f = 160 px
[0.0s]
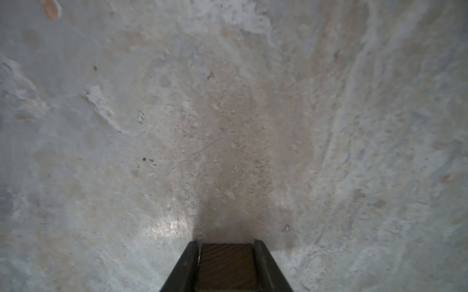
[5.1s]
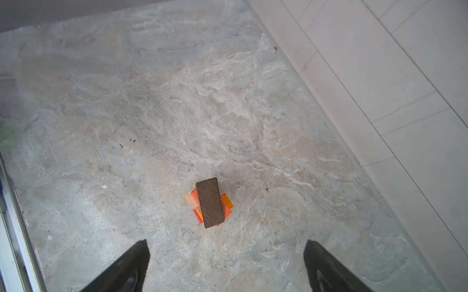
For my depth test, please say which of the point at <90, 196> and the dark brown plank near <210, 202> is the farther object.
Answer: It's the point at <90, 196>.
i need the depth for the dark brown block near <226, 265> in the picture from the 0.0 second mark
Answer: Its depth is about 3.3 in.
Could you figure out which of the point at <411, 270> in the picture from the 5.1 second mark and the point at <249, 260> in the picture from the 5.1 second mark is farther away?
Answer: It's the point at <411, 270> in the picture from the 5.1 second mark.
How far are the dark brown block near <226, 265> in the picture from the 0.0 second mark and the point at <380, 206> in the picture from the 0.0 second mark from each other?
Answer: Just about 3.5 in.
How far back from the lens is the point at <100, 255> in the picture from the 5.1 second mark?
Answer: About 11.7 in.
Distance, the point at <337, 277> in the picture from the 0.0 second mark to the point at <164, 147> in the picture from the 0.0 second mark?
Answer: It's about 5.0 in.
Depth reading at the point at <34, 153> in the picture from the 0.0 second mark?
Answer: It's roughly 3.4 in from the lens.
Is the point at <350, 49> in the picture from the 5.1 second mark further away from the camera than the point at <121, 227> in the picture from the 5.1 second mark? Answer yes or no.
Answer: yes
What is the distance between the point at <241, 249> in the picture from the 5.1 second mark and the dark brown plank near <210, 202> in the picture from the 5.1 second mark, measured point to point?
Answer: Around 7.0 in.
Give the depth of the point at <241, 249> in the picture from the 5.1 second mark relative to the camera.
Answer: Close to 13.7 in.
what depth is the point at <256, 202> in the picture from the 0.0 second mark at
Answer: Roughly 3.6 in from the viewpoint.
